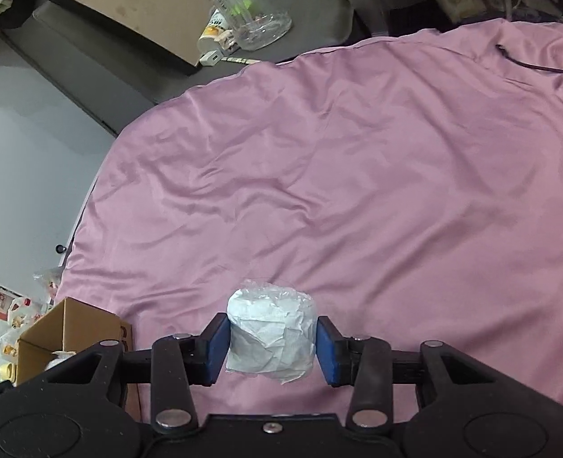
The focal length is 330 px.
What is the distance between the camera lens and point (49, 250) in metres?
1.227

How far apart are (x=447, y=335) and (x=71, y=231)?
1553mm

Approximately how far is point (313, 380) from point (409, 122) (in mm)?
238

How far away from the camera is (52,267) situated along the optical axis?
1.224 m

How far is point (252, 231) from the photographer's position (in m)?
0.326

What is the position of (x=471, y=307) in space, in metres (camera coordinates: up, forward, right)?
(-0.052, 0.197, 0.130)

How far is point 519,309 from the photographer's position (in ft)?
0.589

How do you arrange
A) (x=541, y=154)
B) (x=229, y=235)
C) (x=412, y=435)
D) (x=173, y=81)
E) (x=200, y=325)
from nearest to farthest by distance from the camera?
(x=412, y=435)
(x=541, y=154)
(x=200, y=325)
(x=229, y=235)
(x=173, y=81)

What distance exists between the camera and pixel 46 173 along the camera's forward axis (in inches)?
47.60

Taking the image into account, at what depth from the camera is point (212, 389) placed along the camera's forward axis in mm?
263

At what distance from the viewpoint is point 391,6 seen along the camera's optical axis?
680 mm

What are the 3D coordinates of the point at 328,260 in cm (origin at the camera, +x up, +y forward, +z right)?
(-2.5, 27.0, 3.8)

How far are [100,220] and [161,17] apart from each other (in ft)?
1.631

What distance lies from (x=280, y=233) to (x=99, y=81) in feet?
4.379

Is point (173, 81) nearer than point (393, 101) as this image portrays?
No

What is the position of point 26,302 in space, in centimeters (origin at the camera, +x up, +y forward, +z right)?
(-28.7, 103.1, -102.4)

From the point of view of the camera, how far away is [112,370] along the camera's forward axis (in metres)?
0.071

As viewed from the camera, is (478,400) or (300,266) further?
(300,266)

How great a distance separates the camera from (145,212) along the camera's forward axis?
43.2cm

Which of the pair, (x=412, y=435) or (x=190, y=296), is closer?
(x=412, y=435)

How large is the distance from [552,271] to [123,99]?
5.027ft

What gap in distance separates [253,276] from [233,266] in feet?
0.094

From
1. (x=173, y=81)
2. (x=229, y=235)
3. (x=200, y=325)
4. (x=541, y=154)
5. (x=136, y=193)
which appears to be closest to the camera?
(x=541, y=154)
